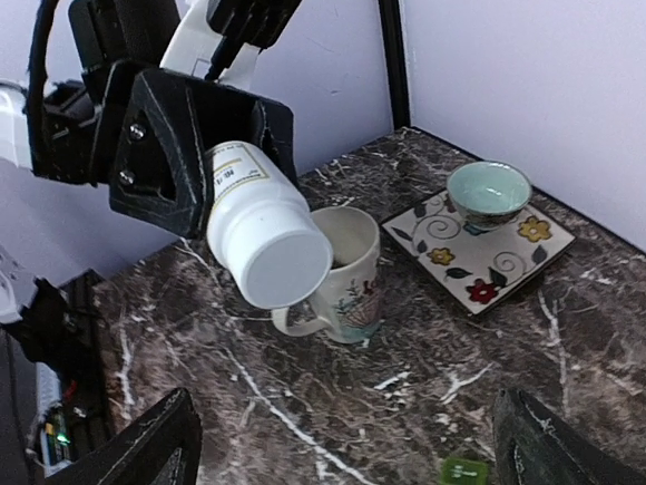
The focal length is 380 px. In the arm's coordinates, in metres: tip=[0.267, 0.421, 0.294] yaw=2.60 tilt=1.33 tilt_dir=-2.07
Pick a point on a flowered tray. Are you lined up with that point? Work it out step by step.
Flowered tray: at (481, 265)
Going straight down, the gripper lands: below the picture
Gap right in the picture ≈ 0.135 m
Gap up in the picture ≈ 0.288 m
Picture right, in the arm's axes = (cos(yaw), sin(yaw)) = (cos(2.60), sin(2.60)) = (-0.857, 0.516)
Picture up, in the arm's axes = (-sin(yaw), cos(yaw)) = (-0.516, -0.857)
Move = gap right · picture right + gap up · picture up = 0.135 · (-0.857, 0.516) + 0.288 · (-0.516, -0.857) = (-0.264, -0.177) m
Target = tip + move = (0.267, 0.421) + (-0.264, -0.177) = (0.003, 0.244) m
Length of the move = √((-0.264)² + (-0.177)²) = 0.318 m
Lined up (within 0.02 m)? 0.318 ≥ 0.02, so no
